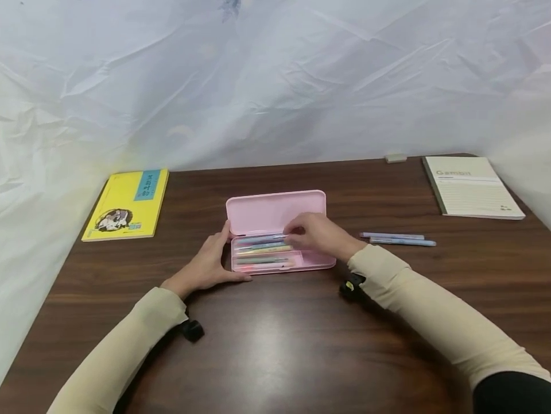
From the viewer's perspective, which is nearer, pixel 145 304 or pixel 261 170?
pixel 145 304

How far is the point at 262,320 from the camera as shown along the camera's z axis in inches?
18.06

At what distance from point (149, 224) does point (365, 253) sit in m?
0.460

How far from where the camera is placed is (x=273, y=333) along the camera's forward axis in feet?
1.453

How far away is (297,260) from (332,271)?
0.225 ft

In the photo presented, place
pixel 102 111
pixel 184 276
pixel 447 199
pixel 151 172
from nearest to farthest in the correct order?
pixel 184 276 < pixel 102 111 < pixel 447 199 < pixel 151 172

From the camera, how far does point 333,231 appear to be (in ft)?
1.514

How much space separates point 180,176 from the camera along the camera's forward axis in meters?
0.745

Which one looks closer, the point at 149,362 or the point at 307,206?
the point at 149,362

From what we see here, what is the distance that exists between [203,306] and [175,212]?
0.900ft

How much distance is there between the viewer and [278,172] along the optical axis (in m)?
0.746

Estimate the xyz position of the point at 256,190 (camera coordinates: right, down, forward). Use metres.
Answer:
(-0.050, -0.049, 0.689)

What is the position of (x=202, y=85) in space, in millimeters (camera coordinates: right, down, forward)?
(-145, -269, 517)

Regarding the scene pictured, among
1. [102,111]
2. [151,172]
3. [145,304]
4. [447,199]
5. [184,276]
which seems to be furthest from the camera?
[151,172]

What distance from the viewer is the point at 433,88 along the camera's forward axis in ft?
1.897

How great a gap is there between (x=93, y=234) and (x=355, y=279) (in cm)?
56.2

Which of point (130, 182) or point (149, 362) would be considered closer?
point (149, 362)

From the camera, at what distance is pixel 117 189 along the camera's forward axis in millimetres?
666

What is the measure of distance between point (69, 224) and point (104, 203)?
104 mm

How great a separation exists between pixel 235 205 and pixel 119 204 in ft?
1.056

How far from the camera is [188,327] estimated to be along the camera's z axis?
421mm

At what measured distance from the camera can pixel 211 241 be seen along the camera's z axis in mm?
515

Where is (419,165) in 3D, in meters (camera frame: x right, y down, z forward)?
(0.364, -0.117, 0.720)
